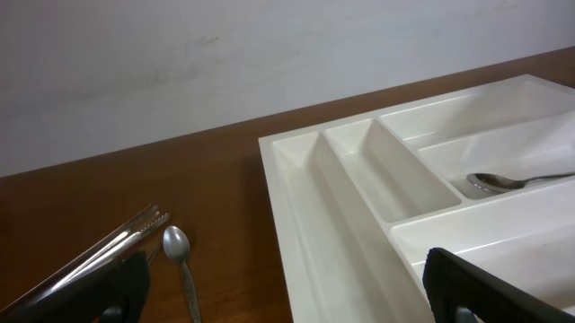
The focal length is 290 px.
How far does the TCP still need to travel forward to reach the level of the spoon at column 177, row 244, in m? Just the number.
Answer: 0.178
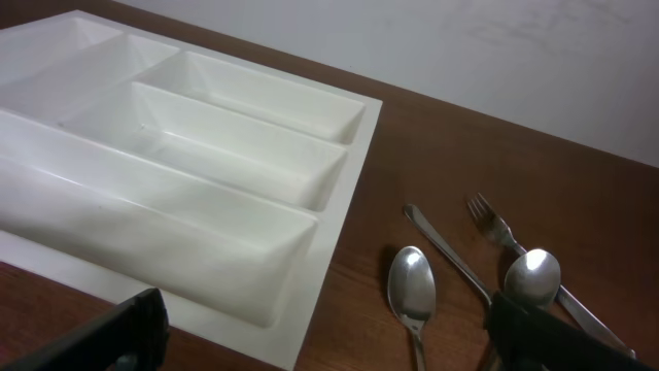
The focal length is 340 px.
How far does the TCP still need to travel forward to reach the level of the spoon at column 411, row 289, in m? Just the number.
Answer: 0.129
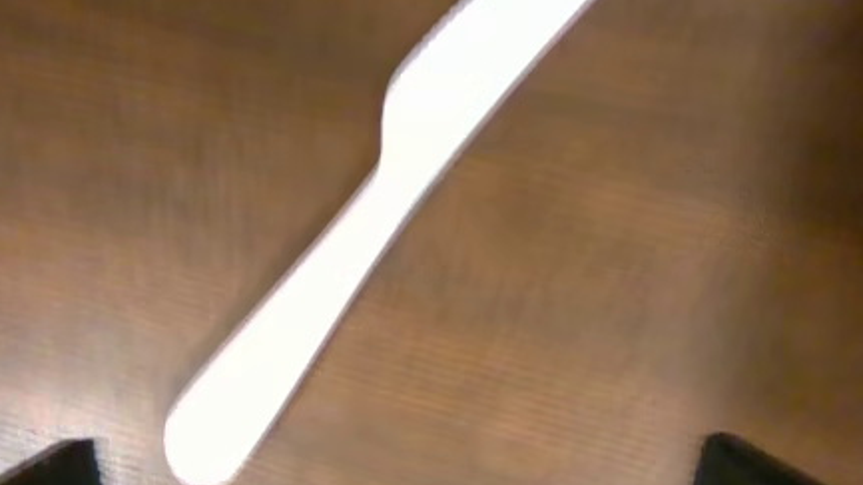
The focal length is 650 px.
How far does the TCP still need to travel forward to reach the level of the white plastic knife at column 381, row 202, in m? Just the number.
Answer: 0.080
